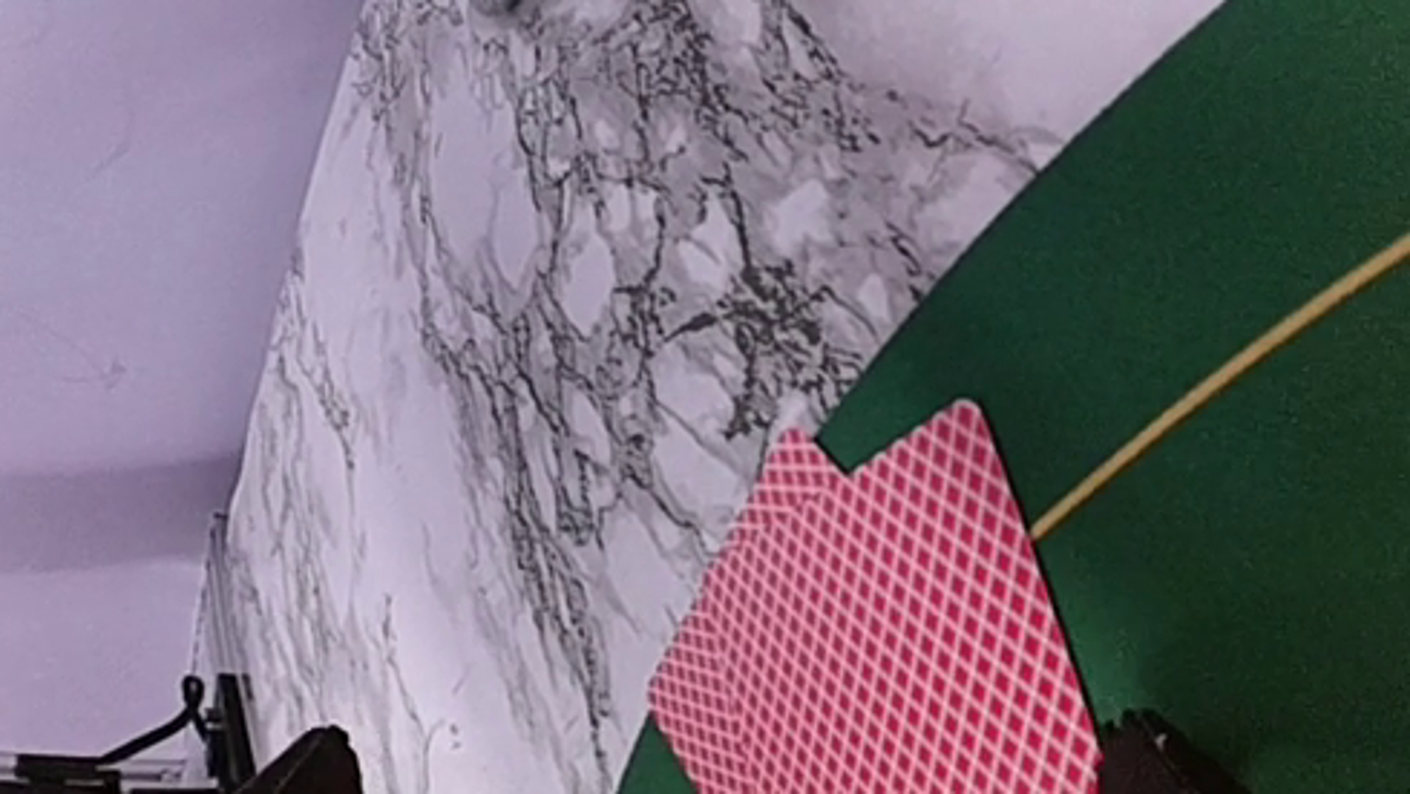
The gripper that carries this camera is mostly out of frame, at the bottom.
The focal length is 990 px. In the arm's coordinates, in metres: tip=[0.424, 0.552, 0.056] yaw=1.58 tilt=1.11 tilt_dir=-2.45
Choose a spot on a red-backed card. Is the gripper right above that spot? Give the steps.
Red-backed card: pixel (916, 732)
Spot straight below the gripper: (960, 746)
Gap right in the image ≈ -0.008 m
Gap up in the image ≈ 0.002 m
Image right, in the arm's axes = (cos(yaw), sin(yaw)) = (cos(1.58), sin(1.58)) = (-0.009, 1.000)
Image up, in the arm's axes = (-sin(yaw), cos(yaw)) = (-1.000, -0.009)
Move = gap right · image right + gap up · image up = -0.008 · (-0.009, 1.000) + 0.002 · (-1.000, -0.009) = (-0.002, -0.008) m
Target = tip + move = (0.424, 0.552) + (-0.002, -0.008) = (0.422, 0.544) m
Length of the move = √((-0.002)² + (-0.008)²) = 0.008 m
Lined up (within 0.02 m)? 0.008 < 0.02, so yes
